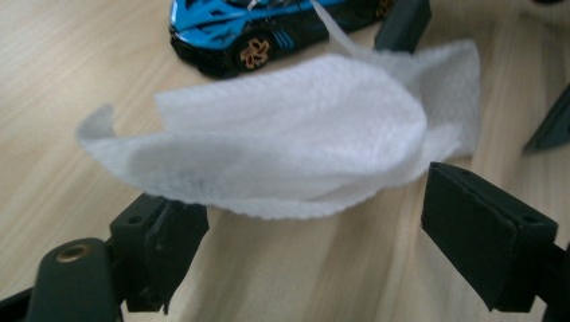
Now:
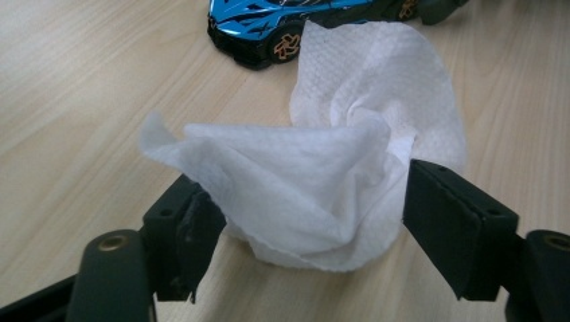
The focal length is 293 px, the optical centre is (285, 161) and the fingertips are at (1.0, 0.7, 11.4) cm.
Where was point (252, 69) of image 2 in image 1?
[218, 79]
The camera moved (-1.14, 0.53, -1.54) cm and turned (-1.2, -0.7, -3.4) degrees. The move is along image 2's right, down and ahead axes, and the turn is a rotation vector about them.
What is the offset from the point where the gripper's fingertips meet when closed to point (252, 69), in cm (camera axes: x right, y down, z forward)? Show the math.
In image 1: (218, 79)
Lens distortion: small
Without the rotation = (218, 79) rotated by (1.2, 0.7, 3.4) degrees = (227, 69)
Shift in x = 227 − 252 = -25 px
Pixels from centre = 227 − 285 = -58 px
Depth = (focal length × move right − pixels from centre × move ahead) ÷ shift = (293 × (-1.14) − (-58) × (-1.54)) ÷ (-25) = (-334.02 − 89.32) ÷ (-25) = -423.34 ÷ (-25) = 16.9 cm
Right of the camera = (x − centre x) × depth ÷ focal length = (252 − 285) × 16.9 ÷ 293 = -1.9 cm
Down from the camera = (y − centre y) × depth ÷ focal length = (69 − 161) × 16.9 ÷ 293 = -5.3 cm
Offset = (right, down, depth) − fingertips = (-1.9, -5.3, 16.9) − (1.0, 0.7, 11.4) = (-2.9, -6.0, 5.5) cm
Would the fingertips close on that exact spot? no
